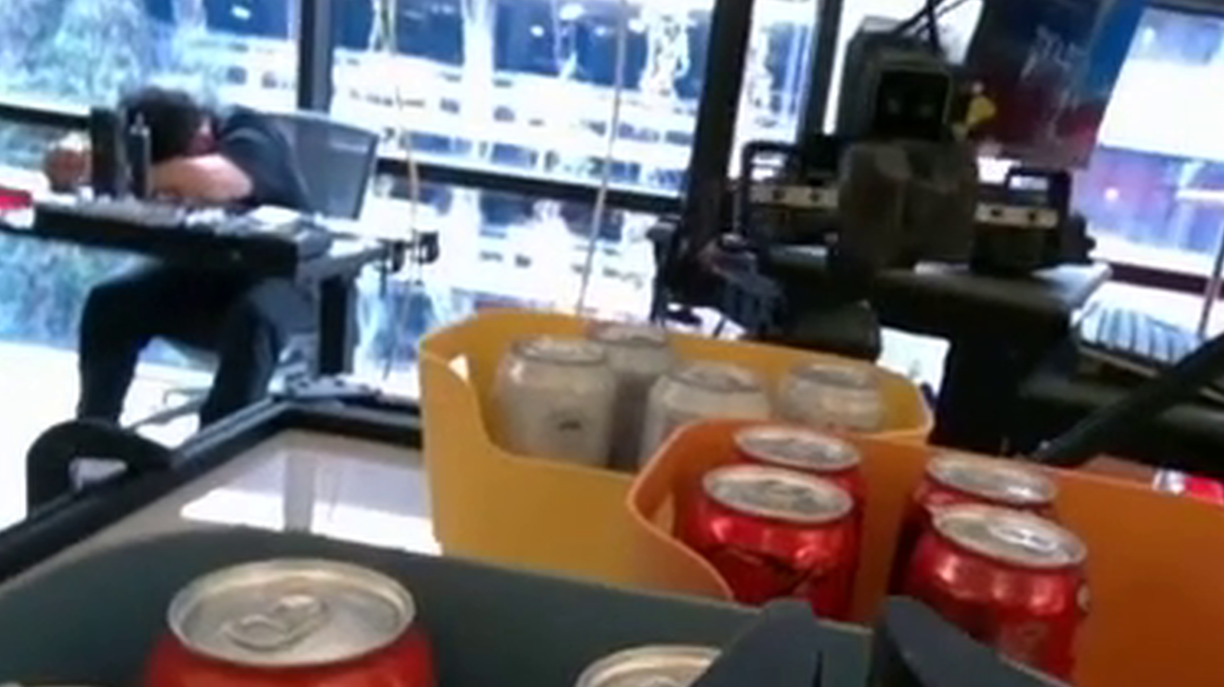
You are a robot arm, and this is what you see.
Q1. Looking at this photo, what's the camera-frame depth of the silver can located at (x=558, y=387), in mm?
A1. Its depth is about 557 mm.

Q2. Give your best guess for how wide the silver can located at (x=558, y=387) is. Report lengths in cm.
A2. roughly 6.2 cm

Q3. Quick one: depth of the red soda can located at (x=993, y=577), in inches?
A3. It's about 14.1 in away.

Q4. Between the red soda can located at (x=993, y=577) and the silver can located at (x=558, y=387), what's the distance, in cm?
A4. They're about 27.7 cm apart.

